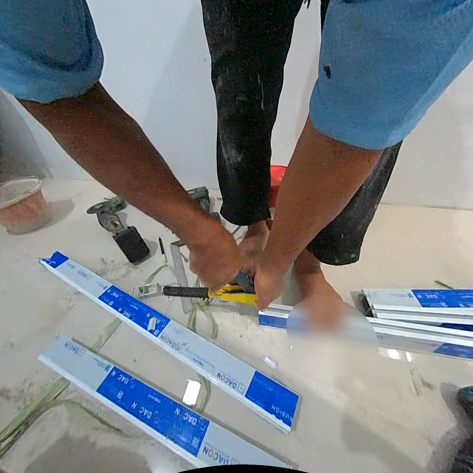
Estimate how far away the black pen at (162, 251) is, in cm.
77.9
